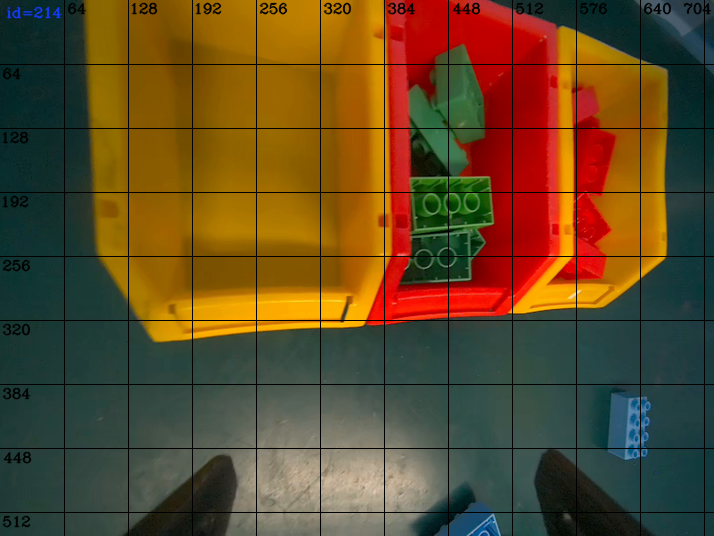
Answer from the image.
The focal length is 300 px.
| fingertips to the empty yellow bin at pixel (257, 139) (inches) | 7.8 |
